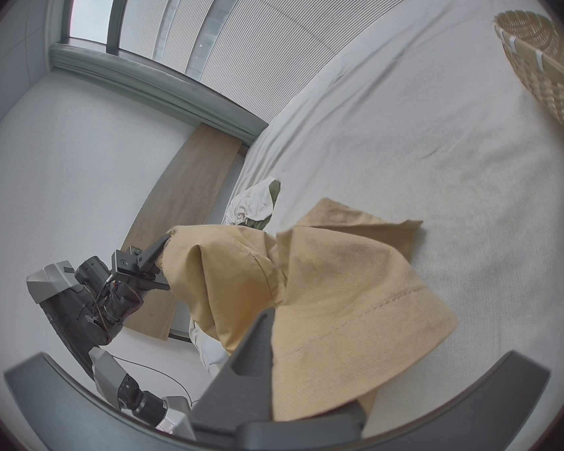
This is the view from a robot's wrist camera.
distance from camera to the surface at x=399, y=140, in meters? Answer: 0.208 m
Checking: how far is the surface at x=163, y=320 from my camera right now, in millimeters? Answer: 703 mm
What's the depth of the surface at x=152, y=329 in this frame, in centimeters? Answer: 65.8 cm
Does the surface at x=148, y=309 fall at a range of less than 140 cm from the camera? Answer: yes
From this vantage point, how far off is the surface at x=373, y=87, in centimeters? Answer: 29.2 cm
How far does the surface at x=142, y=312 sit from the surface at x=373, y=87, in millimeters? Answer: 1262 mm
